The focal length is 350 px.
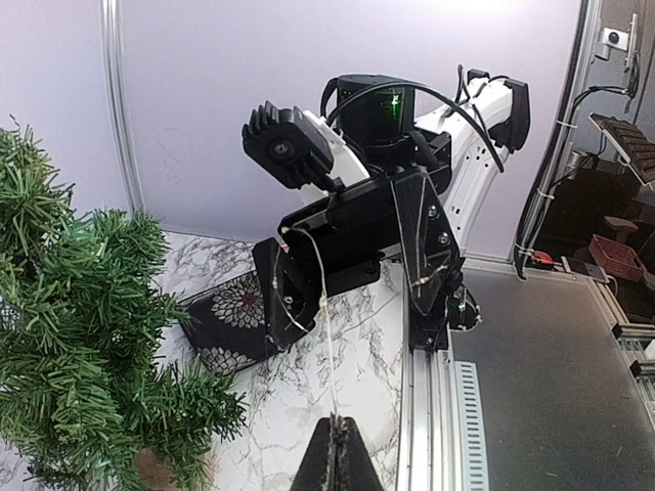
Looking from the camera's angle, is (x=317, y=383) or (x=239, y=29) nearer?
(x=317, y=383)

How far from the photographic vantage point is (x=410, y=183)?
7.59 inches

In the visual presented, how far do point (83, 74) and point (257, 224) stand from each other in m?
0.574

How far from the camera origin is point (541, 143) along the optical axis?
618 millimetres

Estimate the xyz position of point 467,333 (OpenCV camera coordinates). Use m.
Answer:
(0.243, 0.149, 0.587)

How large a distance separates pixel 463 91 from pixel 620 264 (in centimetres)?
144.0

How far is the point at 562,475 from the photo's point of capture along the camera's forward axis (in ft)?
1.155

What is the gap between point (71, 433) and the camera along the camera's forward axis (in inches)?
4.97

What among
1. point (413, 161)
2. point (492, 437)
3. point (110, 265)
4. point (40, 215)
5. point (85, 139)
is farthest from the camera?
point (85, 139)

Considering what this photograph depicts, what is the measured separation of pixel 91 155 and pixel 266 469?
760mm

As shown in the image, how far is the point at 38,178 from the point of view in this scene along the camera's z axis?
0.129m

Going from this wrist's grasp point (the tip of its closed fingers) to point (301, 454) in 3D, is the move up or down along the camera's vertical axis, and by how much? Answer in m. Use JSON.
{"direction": "down", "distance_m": 0.210}

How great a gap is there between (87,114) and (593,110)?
1.096 metres

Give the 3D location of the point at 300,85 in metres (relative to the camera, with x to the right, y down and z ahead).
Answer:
(-0.068, -0.340, 0.646)

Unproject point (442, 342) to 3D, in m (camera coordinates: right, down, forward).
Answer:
(0.187, 0.155, 0.563)

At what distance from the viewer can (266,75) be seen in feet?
2.103

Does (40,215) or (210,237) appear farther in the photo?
(210,237)

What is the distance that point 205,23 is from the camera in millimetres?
586

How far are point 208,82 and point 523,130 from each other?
0.630 meters

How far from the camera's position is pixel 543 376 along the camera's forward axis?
502 millimetres

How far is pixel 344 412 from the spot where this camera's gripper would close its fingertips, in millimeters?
401

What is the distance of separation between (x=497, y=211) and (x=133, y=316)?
736 millimetres

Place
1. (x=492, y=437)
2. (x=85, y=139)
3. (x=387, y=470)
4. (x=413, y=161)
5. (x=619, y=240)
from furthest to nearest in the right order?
(x=619, y=240) > (x=85, y=139) > (x=492, y=437) > (x=387, y=470) > (x=413, y=161)

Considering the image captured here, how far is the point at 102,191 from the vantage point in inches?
28.58

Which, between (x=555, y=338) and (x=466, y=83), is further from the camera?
(x=555, y=338)

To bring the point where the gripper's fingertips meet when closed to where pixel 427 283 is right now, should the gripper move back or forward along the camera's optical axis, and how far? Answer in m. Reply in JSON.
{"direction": "forward", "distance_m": 0.073}

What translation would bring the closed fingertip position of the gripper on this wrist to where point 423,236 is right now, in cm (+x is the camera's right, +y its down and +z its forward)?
(4.5, -6.1, 8.1)
